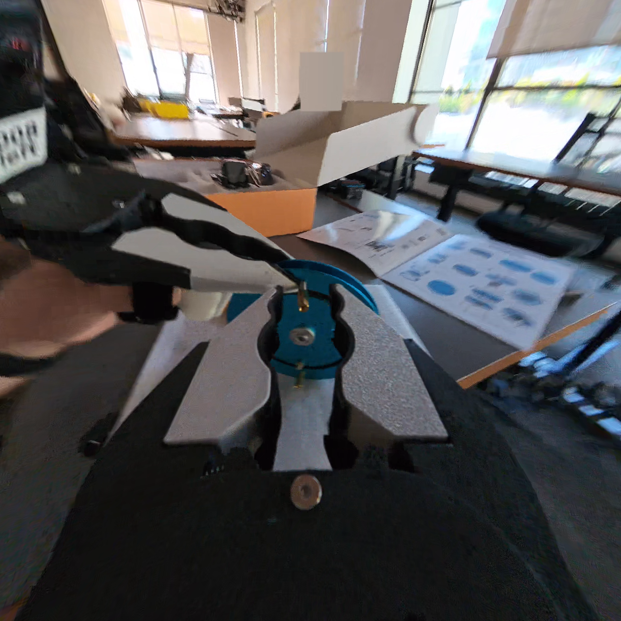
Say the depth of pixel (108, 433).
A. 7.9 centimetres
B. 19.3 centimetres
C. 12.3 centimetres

B. 19.3 centimetres

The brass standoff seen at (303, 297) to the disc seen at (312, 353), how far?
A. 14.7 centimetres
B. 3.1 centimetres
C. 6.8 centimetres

C. 6.8 centimetres

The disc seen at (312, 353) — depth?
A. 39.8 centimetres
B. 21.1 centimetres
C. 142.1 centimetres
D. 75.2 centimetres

B. 21.1 centimetres

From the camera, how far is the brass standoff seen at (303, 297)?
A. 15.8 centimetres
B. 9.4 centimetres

A. 15.8 centimetres

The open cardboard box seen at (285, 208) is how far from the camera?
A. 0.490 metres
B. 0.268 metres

A. 0.490 metres

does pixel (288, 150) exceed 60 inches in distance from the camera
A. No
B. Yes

A. No

